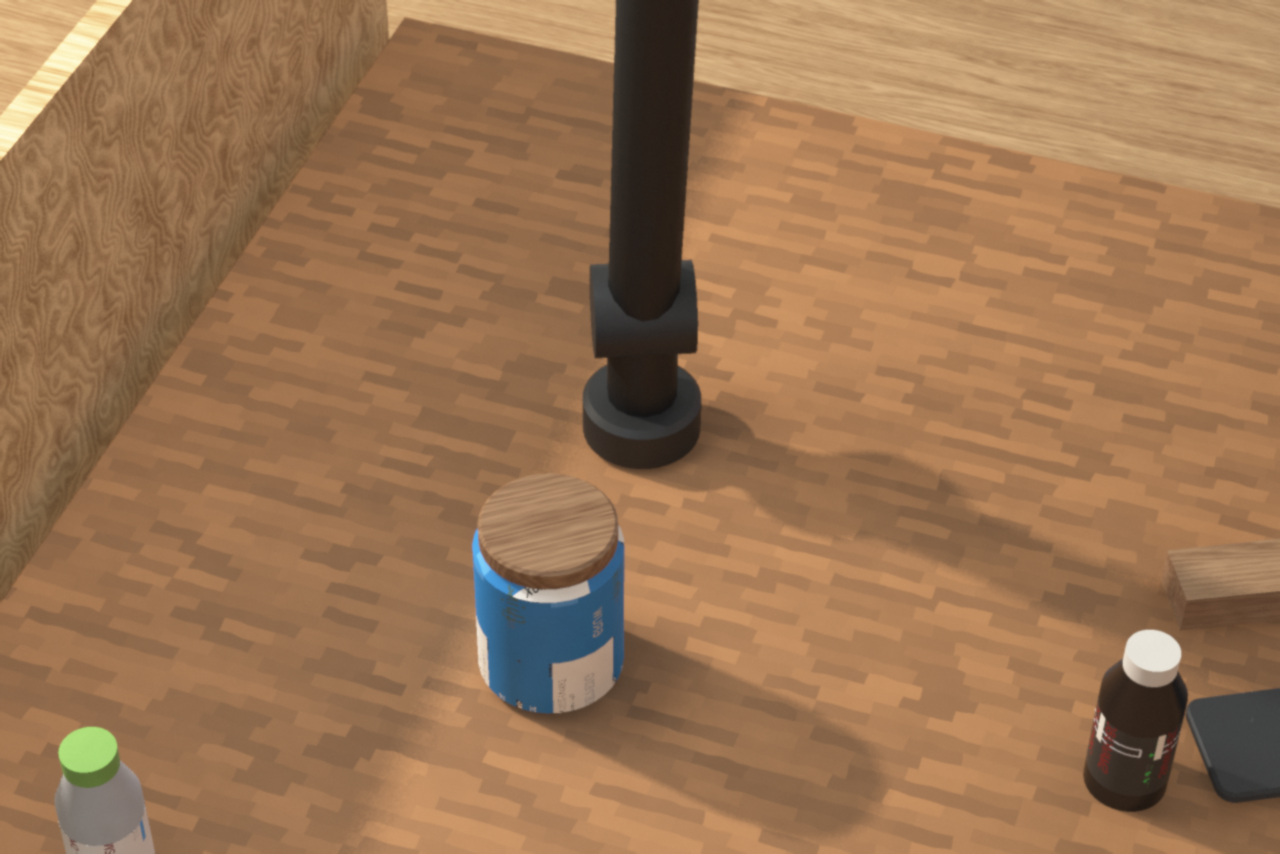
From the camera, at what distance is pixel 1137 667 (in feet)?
4.748

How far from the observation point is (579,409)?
5.729 feet

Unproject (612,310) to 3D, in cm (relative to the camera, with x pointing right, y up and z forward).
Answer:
(-1.7, 7.1, 162.6)

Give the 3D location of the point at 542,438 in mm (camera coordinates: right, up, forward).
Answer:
(-63, -7, 1727)

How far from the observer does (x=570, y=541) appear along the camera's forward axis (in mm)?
1494

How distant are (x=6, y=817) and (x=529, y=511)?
0.344 m

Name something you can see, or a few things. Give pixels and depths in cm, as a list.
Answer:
- jar (549, 593): 148.8 cm

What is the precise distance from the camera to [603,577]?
59.01 inches

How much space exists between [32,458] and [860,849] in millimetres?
575

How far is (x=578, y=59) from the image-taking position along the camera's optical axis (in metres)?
2.015

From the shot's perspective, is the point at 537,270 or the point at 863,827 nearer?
the point at 863,827

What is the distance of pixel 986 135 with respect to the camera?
324.0 cm

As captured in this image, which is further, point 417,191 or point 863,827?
point 417,191

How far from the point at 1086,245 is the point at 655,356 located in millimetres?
379

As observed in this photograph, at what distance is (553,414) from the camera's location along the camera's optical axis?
174.3 centimetres

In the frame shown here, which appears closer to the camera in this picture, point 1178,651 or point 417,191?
point 1178,651

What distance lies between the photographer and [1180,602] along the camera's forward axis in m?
1.608

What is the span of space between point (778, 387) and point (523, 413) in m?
0.171
